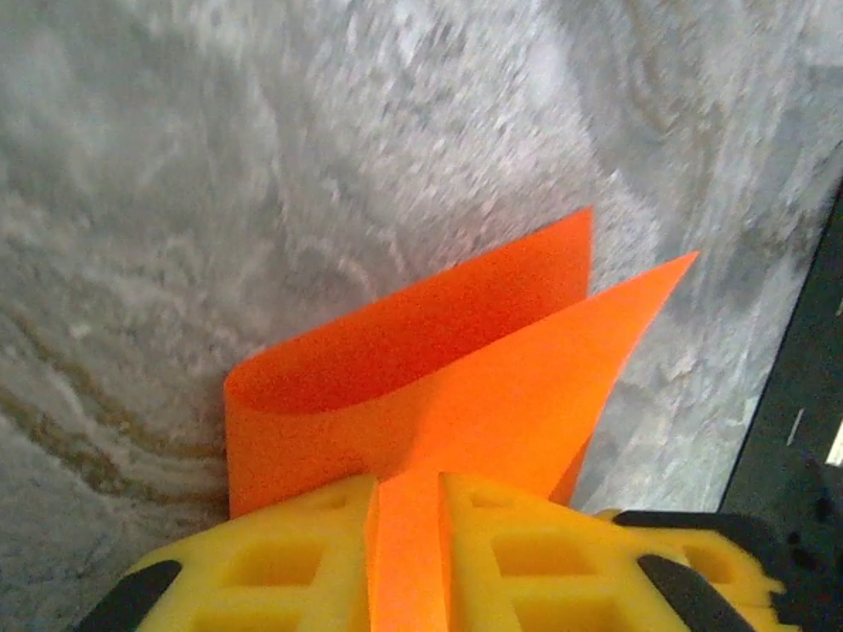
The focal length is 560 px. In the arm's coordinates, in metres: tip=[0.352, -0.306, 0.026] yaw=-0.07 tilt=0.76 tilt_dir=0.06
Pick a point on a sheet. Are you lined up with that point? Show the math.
Sheet: at (490, 378)
Where the gripper would land if lowered straight down: (386, 488)
Gap right in the picture: about 0.028 m
Gap up in the picture: about 0.011 m
Picture right, in the arm's axes = (cos(yaw), sin(yaw)) = (cos(-0.07), sin(-0.07)) = (0.998, -0.070)
Picture up, in the arm's axes = (-sin(yaw), cos(yaw)) = (0.070, 0.998)
Move = gap right * picture right + gap up * picture up = 0.028 * (0.998, -0.070) + 0.011 * (0.070, 0.998) = (0.029, 0.009) m
Goal = tip + move = (0.352, -0.306) + (0.029, 0.009) = (0.381, -0.297) m
Distance to move = sqrt(0.029^2 + 0.009^2) = 0.030 m
Lined up (within 0.02 m)? 0.030 >= 0.02, so no
